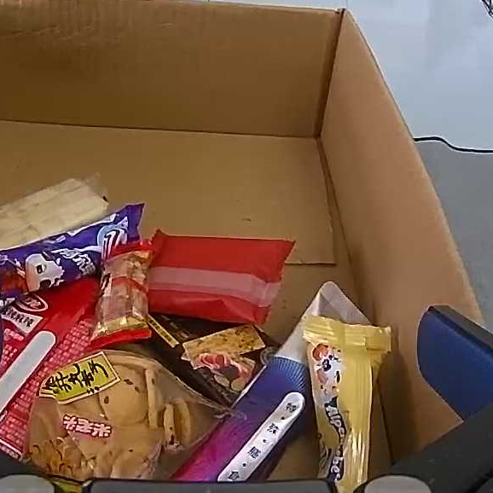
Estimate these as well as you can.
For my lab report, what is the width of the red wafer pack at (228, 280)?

6.3 cm

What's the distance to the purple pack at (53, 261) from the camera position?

30.2 cm

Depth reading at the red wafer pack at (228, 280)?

30.1 cm

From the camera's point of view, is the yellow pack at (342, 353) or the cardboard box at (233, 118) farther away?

The cardboard box

